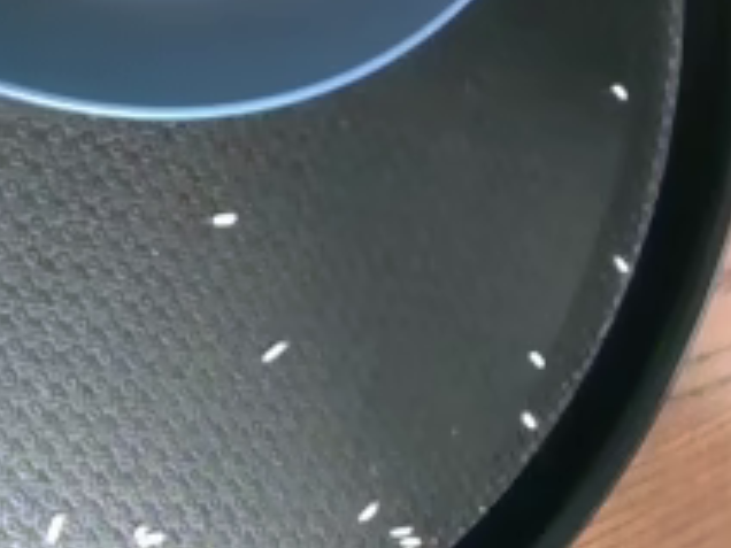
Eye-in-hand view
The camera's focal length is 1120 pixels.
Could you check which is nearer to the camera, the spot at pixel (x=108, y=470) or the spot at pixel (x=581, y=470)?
spot at pixel (x=108, y=470)

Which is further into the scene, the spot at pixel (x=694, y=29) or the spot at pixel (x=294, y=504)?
spot at pixel (x=694, y=29)

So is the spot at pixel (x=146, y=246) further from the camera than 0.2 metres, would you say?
yes

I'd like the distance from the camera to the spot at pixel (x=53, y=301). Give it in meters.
0.240

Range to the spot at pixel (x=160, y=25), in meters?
0.228

